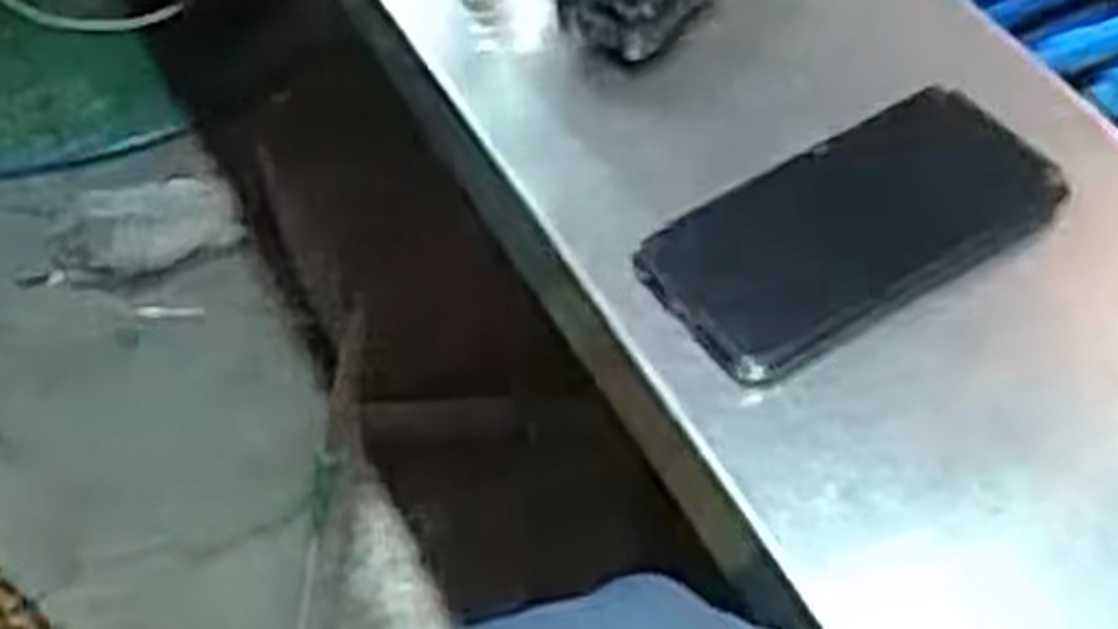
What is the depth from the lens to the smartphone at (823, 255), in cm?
62.0
